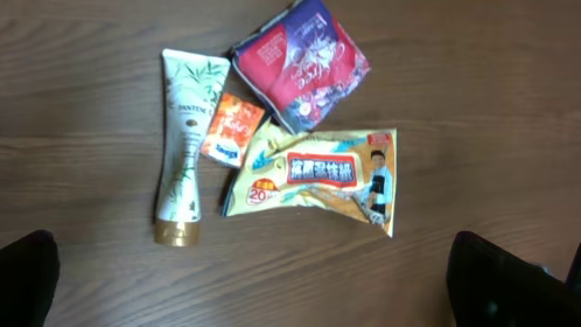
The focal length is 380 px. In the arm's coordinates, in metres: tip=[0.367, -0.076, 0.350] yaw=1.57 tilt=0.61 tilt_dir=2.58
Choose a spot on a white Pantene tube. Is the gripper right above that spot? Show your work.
White Pantene tube: at (194, 70)
Spot straight below the gripper: (135, 160)
Gap right in the picture ≈ 0.060 m
Gap up in the picture ≈ 0.102 m
Picture right, in the arm's axes = (cos(yaw), sin(yaw)) = (cos(1.57), sin(1.57)) = (0.001, 1.000)
Picture up, in the arm's axes = (-sin(yaw), cos(yaw)) = (-1.000, 0.001)
Move = gap right × picture right + gap up × picture up = 0.060 × (0.001, 1.000) + 0.102 × (-1.000, 0.001) = (-0.102, 0.060) m
New position = tip + move = (0.367, -0.076) + (-0.102, 0.060) = (0.265, -0.016) m
Distance to move = √((-0.102)² + 0.060²) = 0.118 m
Lined up (within 0.02 m)? 0.118 ≥ 0.02, so no
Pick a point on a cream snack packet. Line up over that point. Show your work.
Cream snack packet: at (327, 169)
Spot straight below the gripper: (135, 160)
Gap right in the picture ≈ 0.222 m
Gap up in the picture ≈ -0.012 m
Picture right, in the arm's axes = (cos(yaw), sin(yaw)) = (cos(1.57), sin(1.57)) = (0.001, 1.000)
Picture up, in the arm's axes = (-sin(yaw), cos(yaw)) = (-1.000, 0.001)
Move = gap right × picture right + gap up × picture up = 0.222 × (0.001, 1.000) + (-0.012) × (-1.000, 0.001) = (0.012, 0.222) m
New position = tip + move = (0.367, -0.076) + (0.012, 0.222) = (0.379, 0.146) m
Distance to move = √(0.012² + 0.222²) = 0.222 m
Lined up to begin with (within 0.02 m)? 0.222 ≥ 0.02, so no
